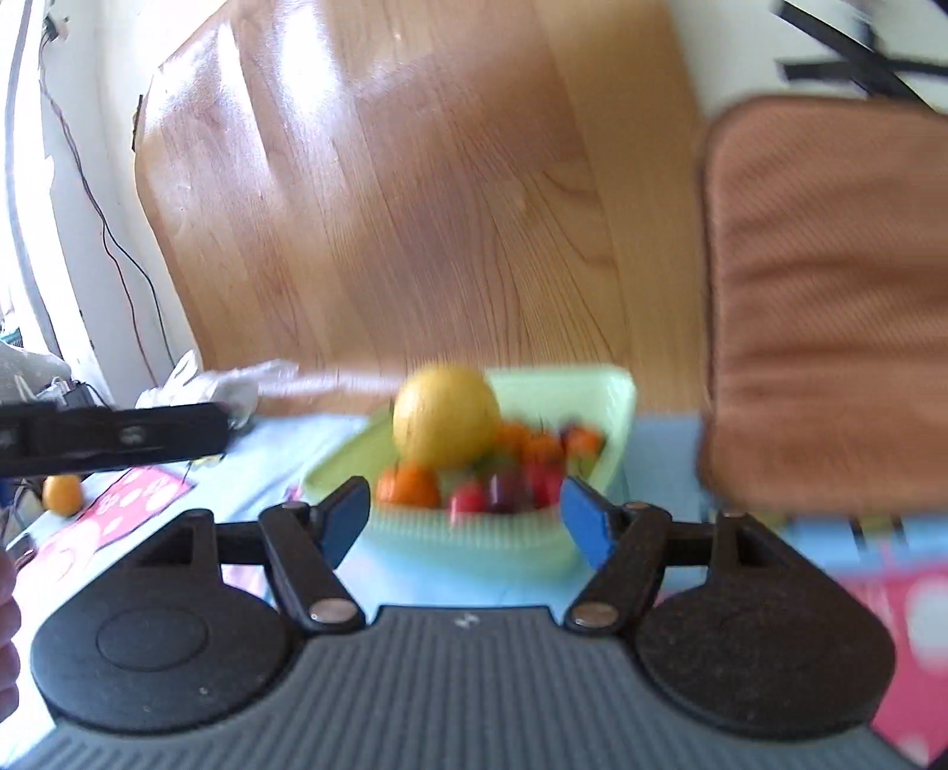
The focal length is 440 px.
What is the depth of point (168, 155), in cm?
50.0
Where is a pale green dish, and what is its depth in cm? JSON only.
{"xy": [557, 394], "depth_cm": 31.8}
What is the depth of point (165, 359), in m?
0.74
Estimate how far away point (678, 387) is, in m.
0.34
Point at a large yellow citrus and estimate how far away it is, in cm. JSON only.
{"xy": [445, 420], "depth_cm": 26.0}
